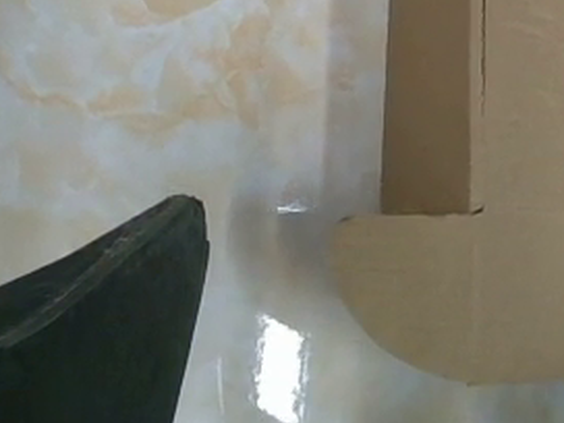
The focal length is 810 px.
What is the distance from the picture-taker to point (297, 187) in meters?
0.32

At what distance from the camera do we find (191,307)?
14.7 centimetres

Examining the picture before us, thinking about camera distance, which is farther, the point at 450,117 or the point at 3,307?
the point at 450,117

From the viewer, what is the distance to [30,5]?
0.28m

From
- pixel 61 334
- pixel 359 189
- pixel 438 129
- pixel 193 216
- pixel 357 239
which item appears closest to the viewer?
pixel 61 334

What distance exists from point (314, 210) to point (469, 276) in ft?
0.24

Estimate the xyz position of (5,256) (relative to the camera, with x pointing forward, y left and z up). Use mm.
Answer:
(281, 88, -13)

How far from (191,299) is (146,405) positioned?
0.085 feet

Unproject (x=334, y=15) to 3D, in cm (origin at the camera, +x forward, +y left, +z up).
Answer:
(32.7, -2.2, 8.0)

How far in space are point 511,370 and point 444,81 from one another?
0.10m

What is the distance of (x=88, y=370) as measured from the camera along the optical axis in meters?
0.10

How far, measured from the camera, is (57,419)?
3.81 inches

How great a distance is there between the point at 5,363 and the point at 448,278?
0.677 ft

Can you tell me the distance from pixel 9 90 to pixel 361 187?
0.14 meters

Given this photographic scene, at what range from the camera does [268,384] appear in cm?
31.7

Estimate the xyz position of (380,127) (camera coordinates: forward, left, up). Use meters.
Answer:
(0.335, -0.041, 0.035)

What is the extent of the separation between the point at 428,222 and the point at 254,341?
0.279 feet

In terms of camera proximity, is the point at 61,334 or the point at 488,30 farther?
the point at 488,30

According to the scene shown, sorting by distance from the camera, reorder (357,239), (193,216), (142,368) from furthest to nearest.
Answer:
(357,239), (193,216), (142,368)

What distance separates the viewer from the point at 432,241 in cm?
27.2

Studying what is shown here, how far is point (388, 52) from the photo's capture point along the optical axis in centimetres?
33.5

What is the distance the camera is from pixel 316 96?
324 millimetres

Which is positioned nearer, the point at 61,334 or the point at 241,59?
the point at 61,334
